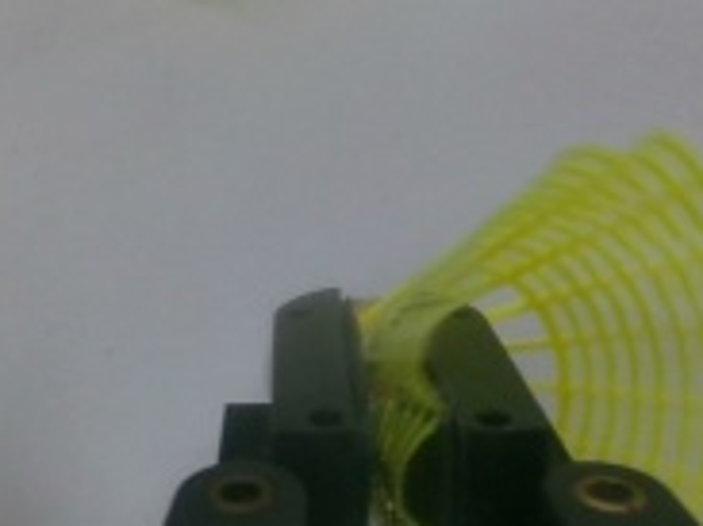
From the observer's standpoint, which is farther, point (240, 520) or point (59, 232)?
point (59, 232)

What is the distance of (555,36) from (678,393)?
0.125 m

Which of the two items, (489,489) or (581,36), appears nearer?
(489,489)

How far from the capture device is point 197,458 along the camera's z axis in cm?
14.6

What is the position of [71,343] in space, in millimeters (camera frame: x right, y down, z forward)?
(-58, 17, 167)

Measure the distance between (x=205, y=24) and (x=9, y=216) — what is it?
90 mm

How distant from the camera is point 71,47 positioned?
0.815 feet

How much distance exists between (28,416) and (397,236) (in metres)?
0.084

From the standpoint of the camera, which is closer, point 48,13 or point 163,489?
point 163,489

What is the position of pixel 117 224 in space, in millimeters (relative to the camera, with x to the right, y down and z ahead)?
(-55, -9, 192)

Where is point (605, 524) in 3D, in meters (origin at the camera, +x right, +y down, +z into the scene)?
(0.020, 0.020, 0.065)

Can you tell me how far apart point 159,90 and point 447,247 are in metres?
0.099

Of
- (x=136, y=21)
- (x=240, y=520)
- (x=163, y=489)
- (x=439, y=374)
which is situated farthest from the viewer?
(x=136, y=21)

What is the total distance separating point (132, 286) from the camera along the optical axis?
177 millimetres

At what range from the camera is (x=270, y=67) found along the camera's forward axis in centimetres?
23.2

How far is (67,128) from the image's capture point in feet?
0.720

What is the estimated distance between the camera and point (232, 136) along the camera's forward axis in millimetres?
212

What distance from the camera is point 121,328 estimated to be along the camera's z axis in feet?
0.555

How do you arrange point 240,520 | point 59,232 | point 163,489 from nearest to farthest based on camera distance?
point 240,520 → point 163,489 → point 59,232

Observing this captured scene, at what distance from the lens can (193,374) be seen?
15.9 centimetres

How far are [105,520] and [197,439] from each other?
0.070ft

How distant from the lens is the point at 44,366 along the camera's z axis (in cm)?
16.4

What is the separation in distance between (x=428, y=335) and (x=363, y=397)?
15 millimetres
